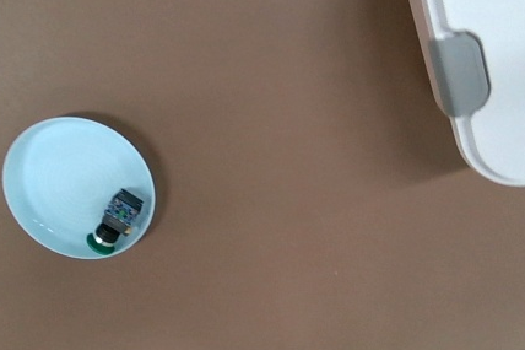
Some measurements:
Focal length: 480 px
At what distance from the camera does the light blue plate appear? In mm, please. 586 millimeters
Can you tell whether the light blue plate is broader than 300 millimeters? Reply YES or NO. NO
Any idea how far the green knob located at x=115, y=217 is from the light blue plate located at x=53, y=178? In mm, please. 95 millimeters
